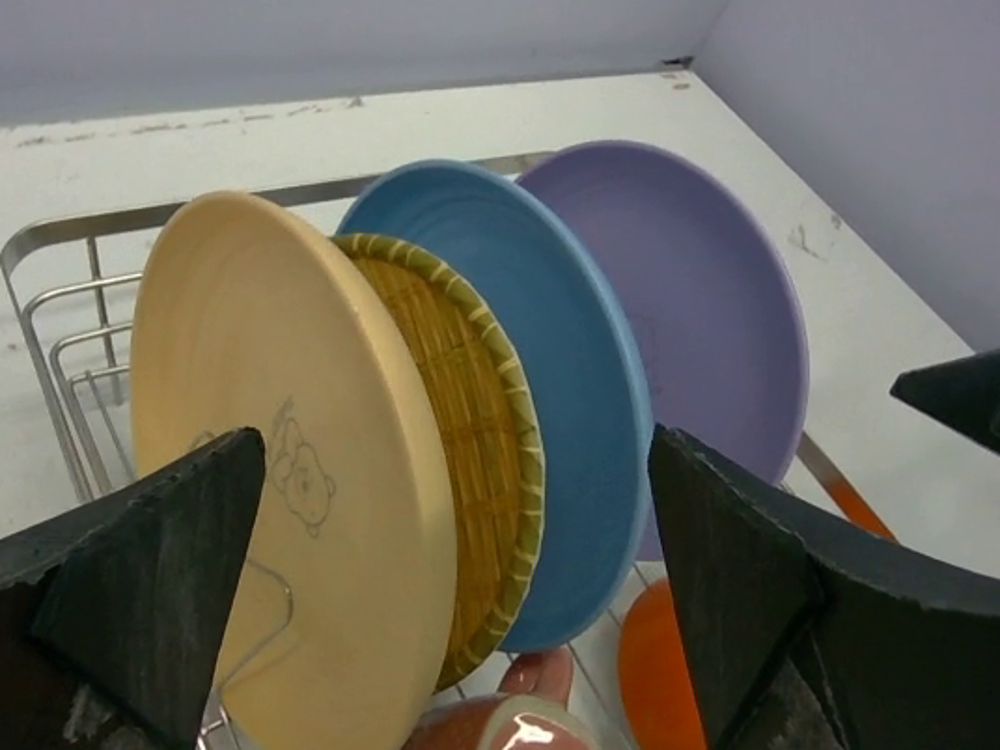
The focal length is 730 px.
How is the faint bear emblem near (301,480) positioned relative to the camera? Give its x, y, z in inches, where the axes are x right, y down, z forward. Answer: [-2.6, 1.7, 10.0]
